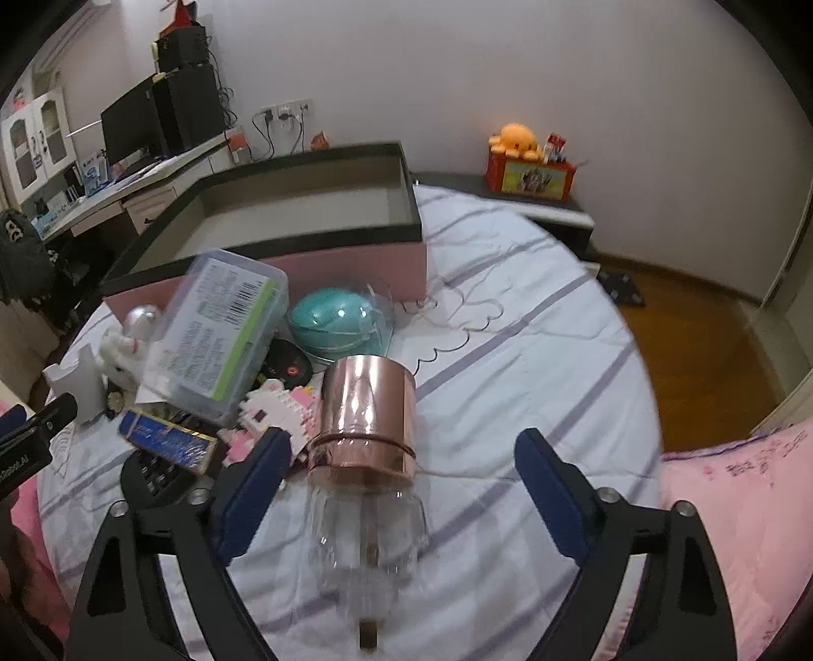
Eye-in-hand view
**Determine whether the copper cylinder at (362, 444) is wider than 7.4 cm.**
No.

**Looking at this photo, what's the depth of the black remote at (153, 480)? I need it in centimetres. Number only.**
12.3

